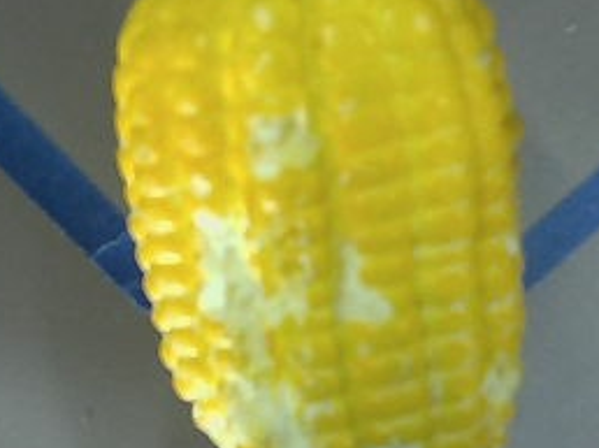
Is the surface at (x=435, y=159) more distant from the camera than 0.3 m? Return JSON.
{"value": false}
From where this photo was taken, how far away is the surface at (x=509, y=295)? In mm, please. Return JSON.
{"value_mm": 130}
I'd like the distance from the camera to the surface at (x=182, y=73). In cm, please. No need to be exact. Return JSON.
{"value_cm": 12}
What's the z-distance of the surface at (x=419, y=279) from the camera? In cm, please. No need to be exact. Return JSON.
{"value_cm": 12}
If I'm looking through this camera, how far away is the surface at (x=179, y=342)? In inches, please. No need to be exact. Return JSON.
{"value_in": 5}
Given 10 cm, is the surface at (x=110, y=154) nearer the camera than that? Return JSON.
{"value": false}
